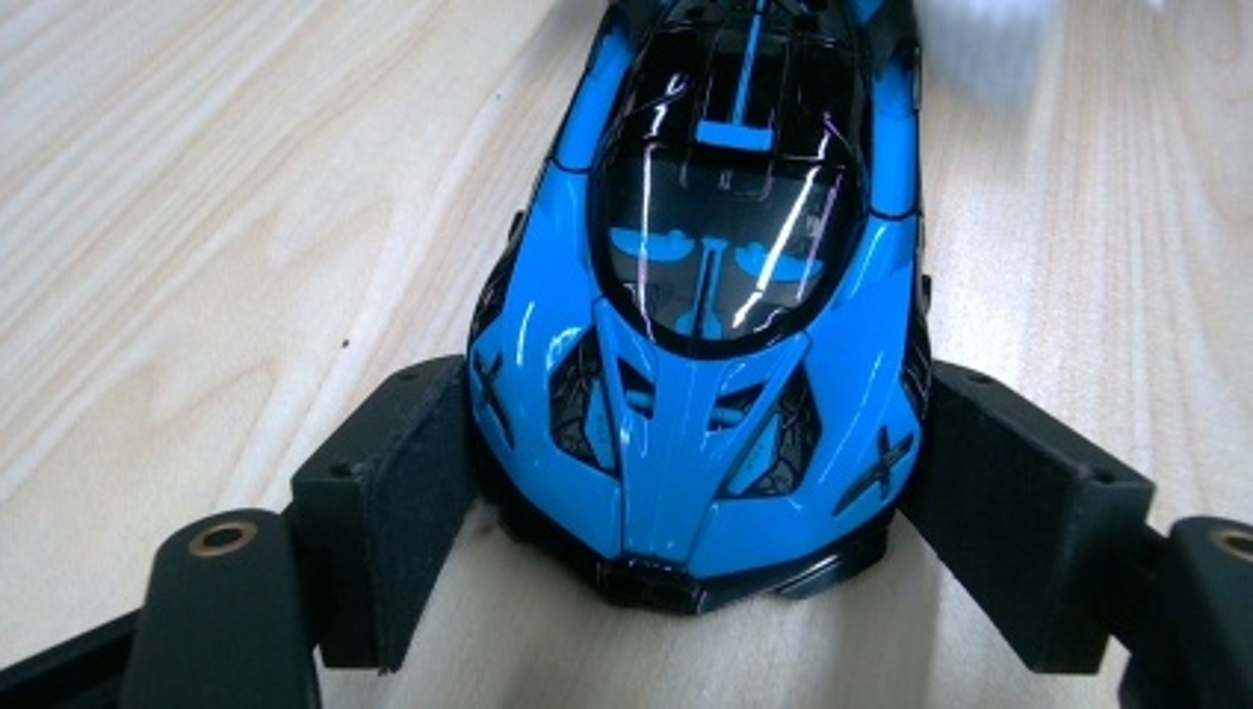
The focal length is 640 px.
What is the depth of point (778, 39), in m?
0.095
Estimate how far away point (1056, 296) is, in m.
0.122
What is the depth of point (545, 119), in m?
0.148
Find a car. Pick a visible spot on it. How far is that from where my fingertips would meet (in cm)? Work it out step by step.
Where the fingertips would meet: at (681, 397), depth ≈ 11.4 cm
Car: at (698, 353), depth ≈ 8.3 cm
Forward = object depth - fingertip depth = 8.3 - 11.4 = -3.1 cm
Right of the fingertips ≈ 0.0 cm
Down from the fingertips ≈ -0.8 cm
Straight-line distance = sqrt(forward^2 + right^2 + down^2) = sqrt((-3.1)^2 + 0.0^2 + (-0.8)^2) = 3.2 cm
